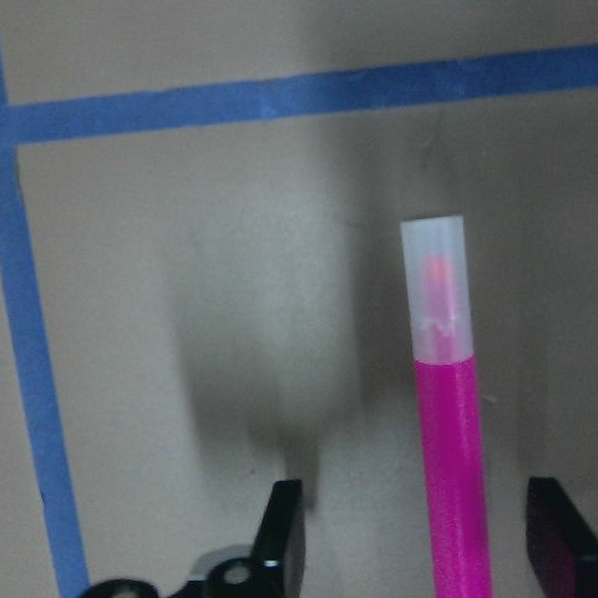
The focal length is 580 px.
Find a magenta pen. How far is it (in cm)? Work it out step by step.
Pixel: (434, 248)
Edge pixels: (419, 411), (478, 406)
Apparent size = √((478 - 419)² + (411 - 406)²) = 59 px
Actual size ≈ 1.5 cm
Distance from the camera = focal length · actual size / apparent size = 580 · 1.5 / 59 = 14.7 cm
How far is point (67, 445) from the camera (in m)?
0.161
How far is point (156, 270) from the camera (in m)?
0.152
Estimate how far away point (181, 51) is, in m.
0.143
